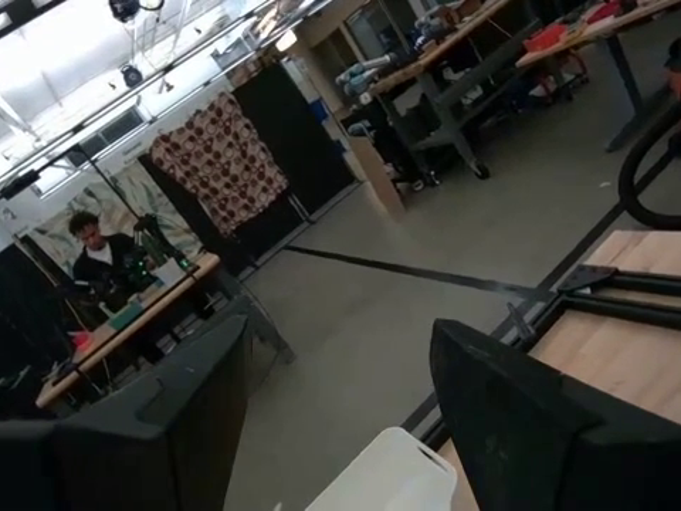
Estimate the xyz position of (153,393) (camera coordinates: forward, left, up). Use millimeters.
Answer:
(64, 27, -20)

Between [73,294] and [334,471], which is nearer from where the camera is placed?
[334,471]

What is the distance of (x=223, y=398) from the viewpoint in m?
0.078

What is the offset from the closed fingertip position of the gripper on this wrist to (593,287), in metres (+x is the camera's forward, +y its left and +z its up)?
(0.597, -0.373, -0.027)

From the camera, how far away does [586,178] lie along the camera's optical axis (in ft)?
8.826

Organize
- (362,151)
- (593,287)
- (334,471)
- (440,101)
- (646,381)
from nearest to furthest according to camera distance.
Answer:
(646,381) → (593,287) → (334,471) → (440,101) → (362,151)

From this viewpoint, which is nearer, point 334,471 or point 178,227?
point 334,471

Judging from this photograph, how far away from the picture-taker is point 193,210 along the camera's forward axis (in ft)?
16.646

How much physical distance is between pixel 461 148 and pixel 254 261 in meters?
2.792

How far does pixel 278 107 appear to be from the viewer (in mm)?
5129

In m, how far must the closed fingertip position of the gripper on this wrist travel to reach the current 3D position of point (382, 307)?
2.786

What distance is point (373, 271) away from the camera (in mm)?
3362

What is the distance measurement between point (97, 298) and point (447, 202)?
2.631m

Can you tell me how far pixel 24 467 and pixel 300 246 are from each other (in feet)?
16.536

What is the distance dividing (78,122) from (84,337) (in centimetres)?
253.9

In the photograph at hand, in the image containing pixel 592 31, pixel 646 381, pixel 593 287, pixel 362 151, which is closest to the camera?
pixel 646 381

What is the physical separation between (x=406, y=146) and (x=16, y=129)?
11.617 ft

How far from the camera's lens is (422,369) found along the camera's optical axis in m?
2.164

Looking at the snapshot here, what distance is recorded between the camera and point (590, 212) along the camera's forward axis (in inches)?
94.15

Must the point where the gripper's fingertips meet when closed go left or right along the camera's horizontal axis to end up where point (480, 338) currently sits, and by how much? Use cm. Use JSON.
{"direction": "right", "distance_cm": 2.6}

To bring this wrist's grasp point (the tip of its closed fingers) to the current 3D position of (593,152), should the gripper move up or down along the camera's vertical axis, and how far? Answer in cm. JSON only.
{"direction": "up", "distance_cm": 64.3}

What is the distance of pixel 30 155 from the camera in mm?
4089

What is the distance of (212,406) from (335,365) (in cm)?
262.2

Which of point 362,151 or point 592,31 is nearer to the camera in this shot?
point 592,31

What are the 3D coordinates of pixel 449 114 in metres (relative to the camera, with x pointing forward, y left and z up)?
(3.430, -0.787, 1.033)

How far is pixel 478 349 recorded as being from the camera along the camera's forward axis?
8.9 cm

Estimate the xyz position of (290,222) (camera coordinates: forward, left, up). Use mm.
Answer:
(5437, 607, 395)
